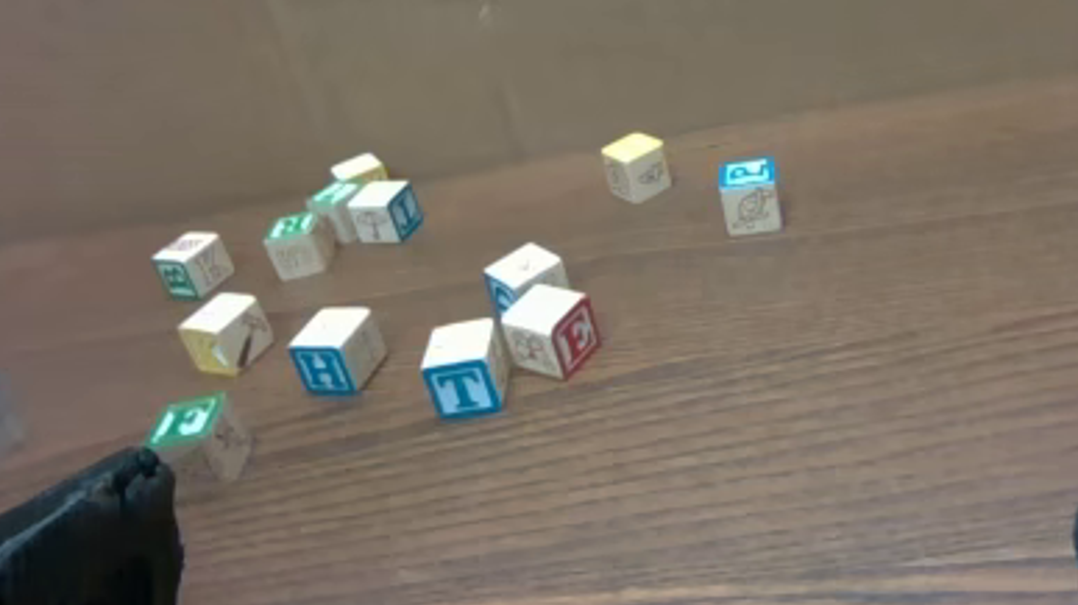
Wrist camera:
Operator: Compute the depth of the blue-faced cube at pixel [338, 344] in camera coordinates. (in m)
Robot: 0.427
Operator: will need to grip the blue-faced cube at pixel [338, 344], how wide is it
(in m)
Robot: 0.044
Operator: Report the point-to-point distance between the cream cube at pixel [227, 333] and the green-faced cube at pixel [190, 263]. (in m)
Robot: 0.109
